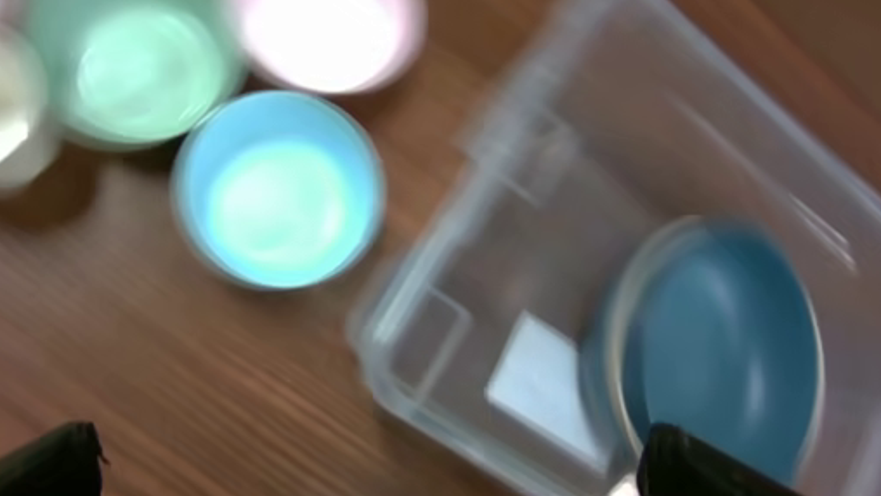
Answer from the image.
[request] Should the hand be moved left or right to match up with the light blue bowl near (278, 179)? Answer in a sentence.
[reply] The light blue bowl near (278, 179) is positioned to the gripper's left.
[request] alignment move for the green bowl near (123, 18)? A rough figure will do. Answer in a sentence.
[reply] Pointing the fingers straight at the green bowl near (123, 18) calls for a shift of 16 cm left and 5 cm up.
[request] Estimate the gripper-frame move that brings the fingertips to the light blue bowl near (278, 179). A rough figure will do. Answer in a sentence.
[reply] It's 7 cm left, 5 cm down and 29 cm forward in the gripper's frame.
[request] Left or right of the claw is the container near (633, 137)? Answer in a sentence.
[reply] In this image, the container near (633, 137) sits on the gripper's right.
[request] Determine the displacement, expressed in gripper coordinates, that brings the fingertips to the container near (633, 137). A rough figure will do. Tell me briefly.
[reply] You'd move 19 cm right, 4 cm down and 34 cm forward.
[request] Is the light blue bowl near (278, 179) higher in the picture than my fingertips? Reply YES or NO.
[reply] YES.
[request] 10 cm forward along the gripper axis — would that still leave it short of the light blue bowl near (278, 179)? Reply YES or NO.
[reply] YES
